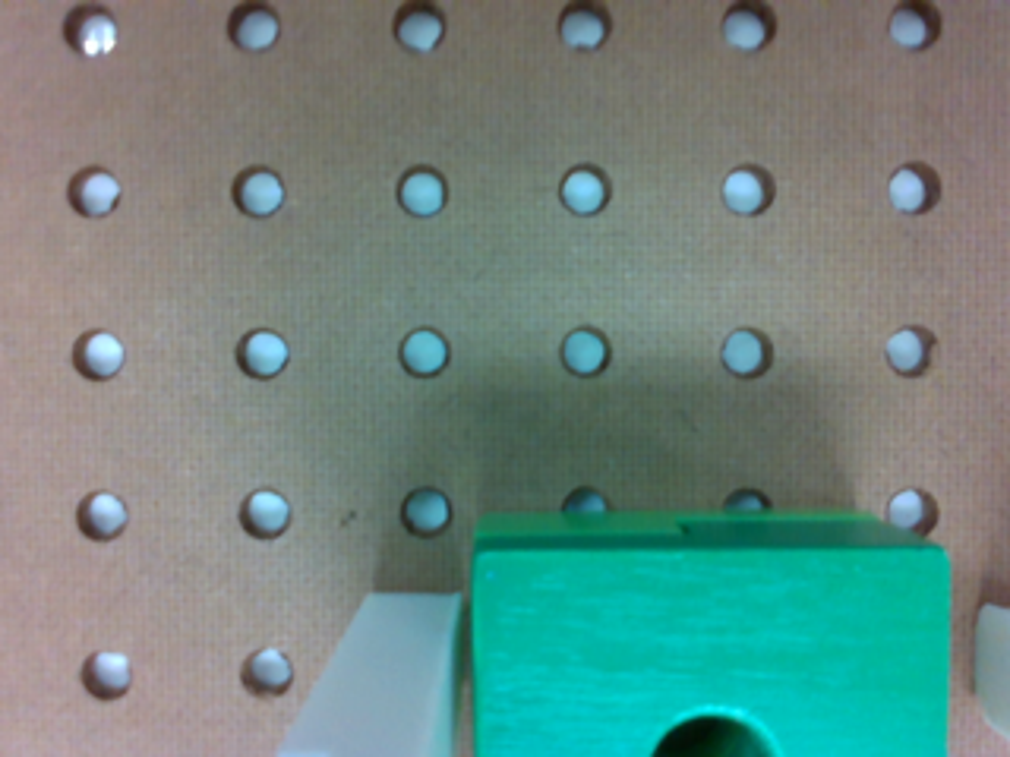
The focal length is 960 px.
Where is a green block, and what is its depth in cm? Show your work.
Pixel: (639, 635)
Edge pixels: (475, 635), (948, 635)
Size in the image = 948 - 475 = 473 px
True size ≈ 5.9 cm
Distance = focal length · true size / size in the image = 960 · 5.9 / 473 = 12.0 cm
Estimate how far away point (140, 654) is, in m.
0.153
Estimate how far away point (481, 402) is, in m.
0.152
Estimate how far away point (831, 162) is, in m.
0.150
